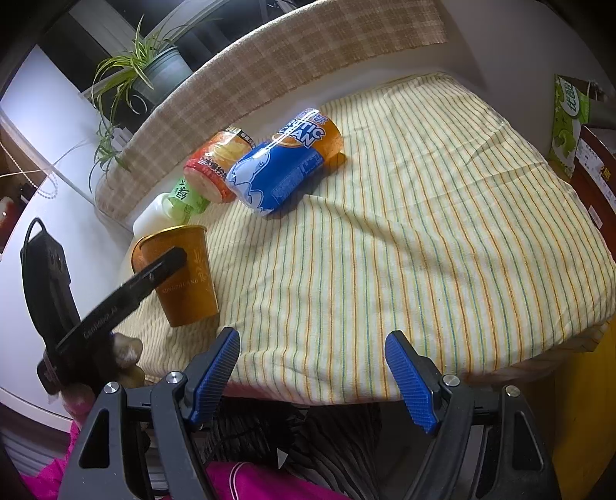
Estimate depth: the striped cloth @ <404, 230>. Reply in plain English.
About 15.8 centimeters from the camera.

Estimate depth: point <183, 399>. Reply in plain English.
About 6.2 centimeters from the camera.

Estimate depth: point <159, 350>. Reply in plain English.
About 24.4 centimeters from the camera.

Estimate depth: point <440, 90>. Reply in plain English.
About 22.6 centimeters from the camera.

Estimate depth: point <295, 152>. Reply in plain English.
About 21.7 centimeters from the camera.

Estimate depth: point <315, 120>. Reply in plain English.
About 21.4 centimeters from the camera.

Estimate the real-world distance between the striped cloth @ <404, 230> and point <440, 90>. Reply in plain English.
Estimated: 25.1 centimeters.

